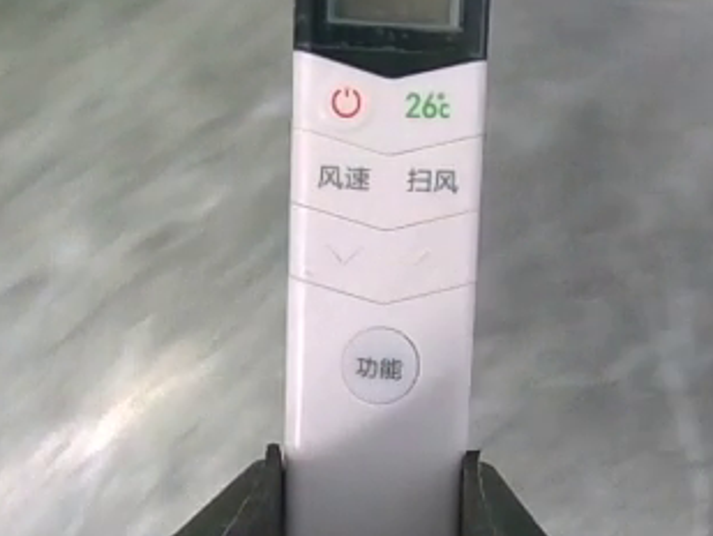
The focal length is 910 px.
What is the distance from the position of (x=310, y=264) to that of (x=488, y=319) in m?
0.128

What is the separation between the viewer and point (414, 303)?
136 millimetres

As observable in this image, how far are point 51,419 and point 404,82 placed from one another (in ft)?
0.571

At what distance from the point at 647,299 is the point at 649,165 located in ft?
0.123

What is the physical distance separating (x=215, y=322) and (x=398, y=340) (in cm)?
13.3

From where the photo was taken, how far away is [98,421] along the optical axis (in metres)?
0.261

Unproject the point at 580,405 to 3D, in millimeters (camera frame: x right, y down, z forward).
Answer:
(63, 39, 252)

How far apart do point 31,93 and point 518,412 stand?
16.5 cm

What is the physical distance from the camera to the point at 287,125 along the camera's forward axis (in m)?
0.262

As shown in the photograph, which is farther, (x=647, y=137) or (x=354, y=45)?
(x=647, y=137)

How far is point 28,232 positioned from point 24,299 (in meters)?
0.019

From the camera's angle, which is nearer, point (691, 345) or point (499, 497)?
point (499, 497)

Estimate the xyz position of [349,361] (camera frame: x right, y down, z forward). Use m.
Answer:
(-0.001, 0.014, 0.136)

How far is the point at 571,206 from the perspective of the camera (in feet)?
0.838

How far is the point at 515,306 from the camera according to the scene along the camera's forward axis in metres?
0.255

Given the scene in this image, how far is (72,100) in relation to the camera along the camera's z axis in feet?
0.875

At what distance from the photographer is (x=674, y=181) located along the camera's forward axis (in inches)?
10.00

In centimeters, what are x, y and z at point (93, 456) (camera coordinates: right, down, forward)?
(-7.6, 5.4, 26.1)

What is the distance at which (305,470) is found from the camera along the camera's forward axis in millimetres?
139

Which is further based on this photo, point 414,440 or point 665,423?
point 665,423

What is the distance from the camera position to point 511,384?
0.254 m
